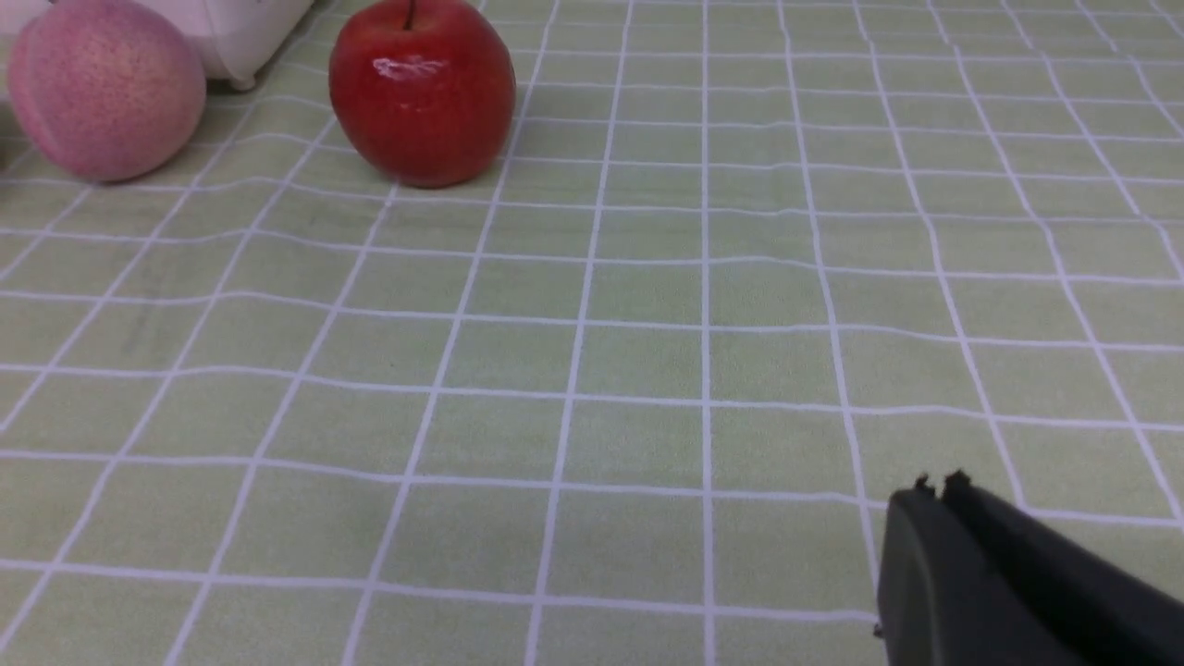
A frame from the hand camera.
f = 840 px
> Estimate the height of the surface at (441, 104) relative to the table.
It's 1.8 inches up.
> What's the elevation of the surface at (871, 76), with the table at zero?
It's 0.0 inches up.
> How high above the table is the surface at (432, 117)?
It's 1.6 inches up.
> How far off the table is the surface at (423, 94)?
It's 2.0 inches up.
